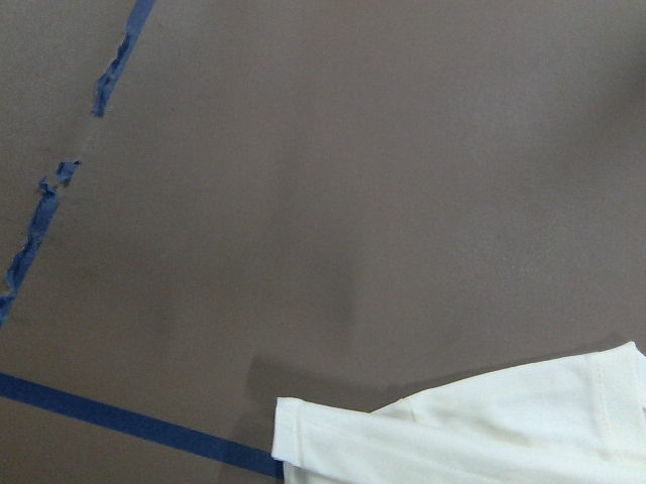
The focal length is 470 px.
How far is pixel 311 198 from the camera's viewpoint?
25.8cm

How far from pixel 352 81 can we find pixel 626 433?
0.240m

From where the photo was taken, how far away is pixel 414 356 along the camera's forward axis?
243mm

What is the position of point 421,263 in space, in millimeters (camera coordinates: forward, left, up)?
(255, -53, -10)

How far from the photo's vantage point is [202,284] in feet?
0.786

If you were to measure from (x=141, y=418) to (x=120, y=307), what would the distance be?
5.5cm

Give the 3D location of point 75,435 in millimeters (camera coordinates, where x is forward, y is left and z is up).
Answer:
(216, 115, -88)

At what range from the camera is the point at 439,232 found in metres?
0.261

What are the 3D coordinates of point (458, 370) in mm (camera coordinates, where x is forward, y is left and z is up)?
(243, -70, -65)

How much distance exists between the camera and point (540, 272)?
0.261 metres

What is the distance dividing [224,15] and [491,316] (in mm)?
231

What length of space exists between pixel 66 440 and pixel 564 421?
0.789 feet

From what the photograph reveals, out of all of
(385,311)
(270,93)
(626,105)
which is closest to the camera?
(385,311)

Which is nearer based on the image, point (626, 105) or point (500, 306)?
point (500, 306)

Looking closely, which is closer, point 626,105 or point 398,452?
point 398,452

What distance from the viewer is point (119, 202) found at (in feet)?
0.804

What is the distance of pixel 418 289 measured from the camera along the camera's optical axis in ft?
0.825

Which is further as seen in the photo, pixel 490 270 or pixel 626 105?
pixel 626 105

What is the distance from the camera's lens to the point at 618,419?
239mm

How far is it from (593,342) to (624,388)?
0.088 feet

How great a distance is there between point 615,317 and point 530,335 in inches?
2.06

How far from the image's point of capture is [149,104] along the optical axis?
26.1cm

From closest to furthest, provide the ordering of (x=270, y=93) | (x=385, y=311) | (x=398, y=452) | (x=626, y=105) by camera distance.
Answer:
(x=398, y=452) < (x=385, y=311) < (x=270, y=93) < (x=626, y=105)
